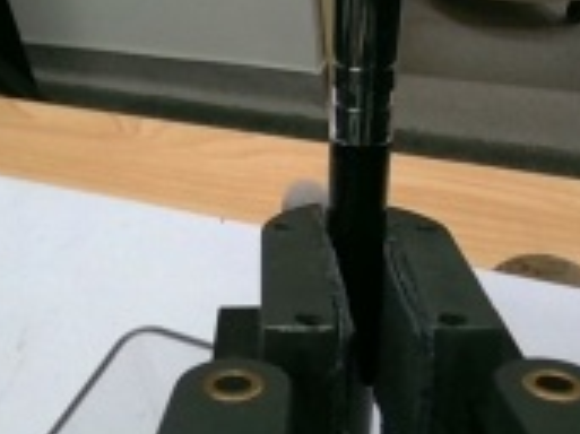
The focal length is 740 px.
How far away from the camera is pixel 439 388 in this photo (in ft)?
0.24

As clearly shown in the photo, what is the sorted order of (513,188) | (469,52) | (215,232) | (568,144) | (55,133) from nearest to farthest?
(215,232), (513,188), (55,133), (568,144), (469,52)

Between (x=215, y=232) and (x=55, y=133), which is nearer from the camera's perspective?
(x=215, y=232)

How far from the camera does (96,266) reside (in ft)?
1.11

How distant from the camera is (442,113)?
4.931 feet

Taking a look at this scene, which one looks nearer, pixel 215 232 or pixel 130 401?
pixel 130 401

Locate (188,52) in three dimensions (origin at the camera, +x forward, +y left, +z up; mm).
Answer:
(1618, 223, 360)

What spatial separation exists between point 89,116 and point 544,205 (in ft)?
0.93

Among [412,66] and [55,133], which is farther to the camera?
[412,66]

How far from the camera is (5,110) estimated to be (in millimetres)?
496

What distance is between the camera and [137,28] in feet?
5.32

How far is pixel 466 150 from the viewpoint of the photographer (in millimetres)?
1398

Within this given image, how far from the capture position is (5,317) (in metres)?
0.32

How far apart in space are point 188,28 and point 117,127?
3.814 ft

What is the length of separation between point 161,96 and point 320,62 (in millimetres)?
367

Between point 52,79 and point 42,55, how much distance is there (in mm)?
81

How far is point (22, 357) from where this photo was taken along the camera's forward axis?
299mm

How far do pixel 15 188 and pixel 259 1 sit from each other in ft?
3.80

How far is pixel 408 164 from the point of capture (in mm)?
399

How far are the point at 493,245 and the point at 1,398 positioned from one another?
0.23 metres

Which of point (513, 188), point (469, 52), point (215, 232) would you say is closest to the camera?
point (215, 232)

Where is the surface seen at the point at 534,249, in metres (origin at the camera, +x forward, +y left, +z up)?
(0.343, -0.113, -0.015)

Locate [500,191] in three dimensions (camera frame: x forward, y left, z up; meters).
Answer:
(0.378, -0.107, 0.013)
